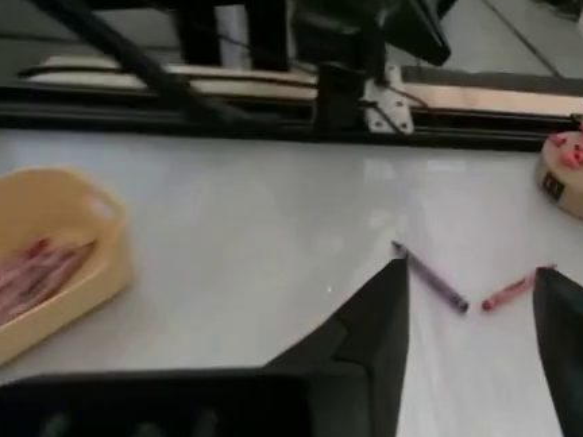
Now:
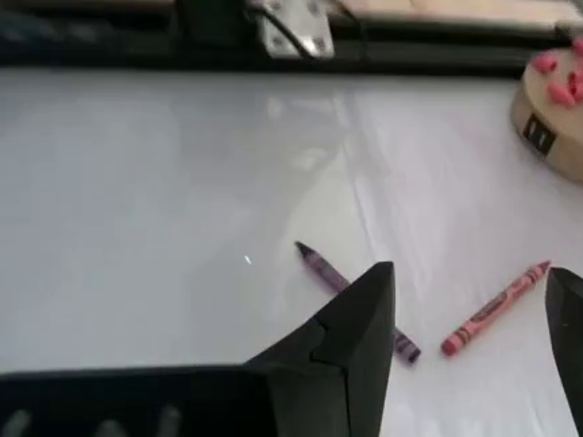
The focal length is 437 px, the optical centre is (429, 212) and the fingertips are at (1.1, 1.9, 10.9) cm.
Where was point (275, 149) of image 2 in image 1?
[373, 192]
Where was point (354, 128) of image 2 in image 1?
[424, 181]
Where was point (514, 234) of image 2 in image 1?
[528, 248]
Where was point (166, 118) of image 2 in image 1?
[299, 172]
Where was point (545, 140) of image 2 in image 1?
[557, 190]
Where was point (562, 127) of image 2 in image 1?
[568, 180]
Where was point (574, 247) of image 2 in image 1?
[575, 261]
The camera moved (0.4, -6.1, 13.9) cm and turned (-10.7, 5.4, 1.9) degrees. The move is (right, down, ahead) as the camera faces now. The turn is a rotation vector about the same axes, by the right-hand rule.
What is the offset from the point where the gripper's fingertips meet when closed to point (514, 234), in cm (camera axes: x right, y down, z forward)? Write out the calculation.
In image 1: (528, 248)
Lens distortion: small
Corrected for the turn = (528, 248) rotated by (10.7, -5.4, -1.9) degrees = (485, 164)
Disparity in y = 164 − 234 = -70 px
Pixels from centre = 164 − 212 = -48 px
Depth = (focal length × move down − pixels from centre × move ahead) ÷ disparity = (437 × (-6.1) − (-48) × 13.9) ÷ (-70) = (-2665.7 − (-667.2)) ÷ (-70) = -1998.5 ÷ (-70) = 28.6 cm
Right of the camera = (x − centre x) × depth ÷ focal length = (514 − 429) × 28.6 ÷ 437 = 5.6 cm
Down from the camera = (y − centre y) × depth ÷ focal length = (234 − 212) × 28.6 ÷ 437 = 1.4 cm
Offset = (right, down, depth) − fingertips = (5.6, 1.4, 28.6) − (1.1, 1.9, 10.9) = (4.5, -0.5, 17.7) cm
If I closed now, would that point be between the fingertips? no
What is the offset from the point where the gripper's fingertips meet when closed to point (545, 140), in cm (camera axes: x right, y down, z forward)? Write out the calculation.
In image 1: (557, 190)
Lens distortion: small
Corrected for the turn = (557, 190) rotated by (10.7, -5.4, -1.9) degrees = (514, 104)
Disparity in y = 104 − 140 = -36 px
Pixels from centre = 104 − 212 = -108 px
Depth = (focal length × move down − pixels from centre × move ahead) ÷ disparity = (437 × (-6.1) − (-108) × 13.9) ÷ (-36) = (-2665.7 − (-1501.2)) ÷ (-36) = -1164.5 ÷ (-36) = 32.3 cm
Right of the camera = (x − centre x) × depth ÷ focal length = (545 − 429) × 32.3 ÷ 437 = 8.6 cm
Down from the camera = (y − centre y) × depth ÷ focal length = (140 − 212) × 32.3 ÷ 437 = -5.3 cm
Offset = (right, down, depth) − fingertips = (8.6, -5.3, 32.3) − (1.1, 1.9, 10.9) = (7.5, -7.2, 21.4) cm
If I closed now, would that point be between the fingertips? no
